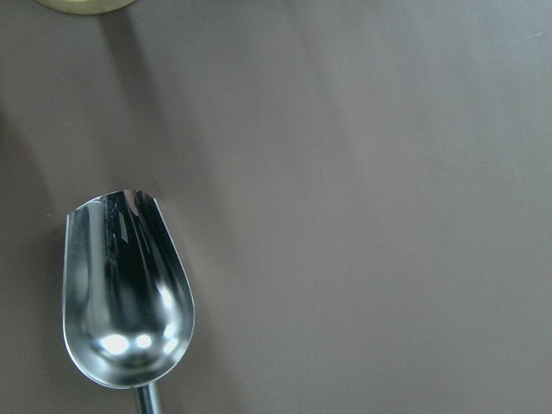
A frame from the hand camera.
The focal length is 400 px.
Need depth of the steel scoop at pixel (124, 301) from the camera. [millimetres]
308 millimetres or so.
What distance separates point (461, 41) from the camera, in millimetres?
The camera is 346 millimetres from point (461, 41).
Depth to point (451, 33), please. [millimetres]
346 millimetres or so.
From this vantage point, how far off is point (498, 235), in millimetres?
The camera is 355 millimetres from point (498, 235).
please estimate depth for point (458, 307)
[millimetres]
The depth is 354 millimetres.
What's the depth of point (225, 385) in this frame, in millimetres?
It's about 342 millimetres away.
